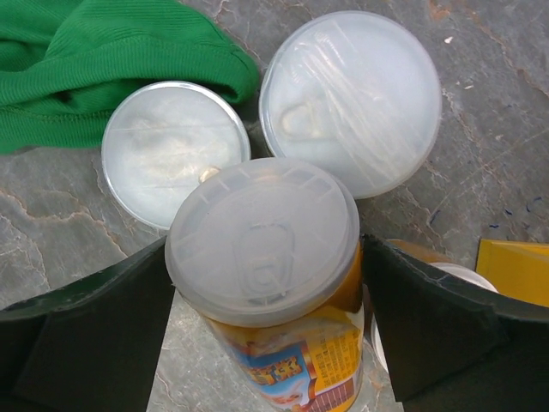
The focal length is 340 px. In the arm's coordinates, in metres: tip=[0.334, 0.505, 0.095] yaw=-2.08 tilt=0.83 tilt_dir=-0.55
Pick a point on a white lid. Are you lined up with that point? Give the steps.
White lid: pixel (352, 99)
Going straight down, the gripper lands at: (270, 244)
Gap right in the picture ≈ 0.033 m
Gap up in the picture ≈ 0.062 m
Picture right, in the arm's axes = (cos(yaw), sin(yaw)) = (cos(-2.08), sin(-2.08)) = (-0.487, -0.873)
Picture up, in the arm's axes = (-sin(yaw), cos(yaw)) = (0.873, -0.487)
Move = gap right × picture right + gap up × picture up = 0.033 × (-0.487, -0.873) + 0.062 × (0.873, -0.487) = (0.038, -0.059) m
New position = tip + move = (0.334, 0.505) + (0.038, -0.059) = (0.372, 0.446) m
Length of the move = √(0.038² + (-0.059)²) = 0.070 m
Lined up (within 0.02 m)? 0.070 ≥ 0.02, so no
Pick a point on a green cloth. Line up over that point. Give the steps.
Green cloth: pixel (75, 56)
Going straight down, the gripper lands at: (270, 244)
Gap right in the picture ≈ -0.101 m
Gap up in the picture ≈ 0.094 m
Picture right, in the arm's axes = (cos(yaw), sin(yaw)) = (cos(-2.08), sin(-2.08)) = (-0.487, -0.873)
Picture up, in the arm's axes = (-sin(yaw), cos(yaw)) = (0.873, -0.487)
Move = gap right × picture right + gap up × picture up = -0.101 × (-0.487, -0.873) + 0.094 × (0.873, -0.487) = (0.131, 0.042) m
New position = tip + move = (0.334, 0.505) + (0.131, 0.042) = (0.465, 0.547) m
Length of the move = √(0.131² + 0.042²) = 0.138 m
Already lined up (within 0.02 m)? 0.138 ≥ 0.02, so no
